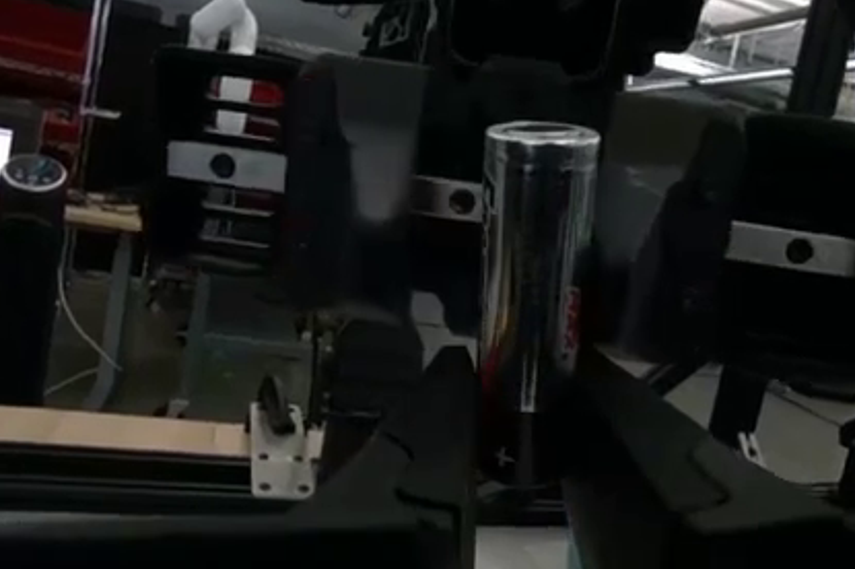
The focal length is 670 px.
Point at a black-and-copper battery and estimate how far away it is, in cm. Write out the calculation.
Position in the image: (538, 190)
Edge pixels: (482, 299), (580, 308)
Size in pixels = √((580 - 482)² + (308 - 299)²) = 98 px
Real size ≈ 1.3 cm
Depth = focal length × real size / size in pixels = 670 × 1.3 / 98 = 8.9 cm
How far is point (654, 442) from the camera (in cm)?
7.1
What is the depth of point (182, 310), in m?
3.500
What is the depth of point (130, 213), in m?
2.557
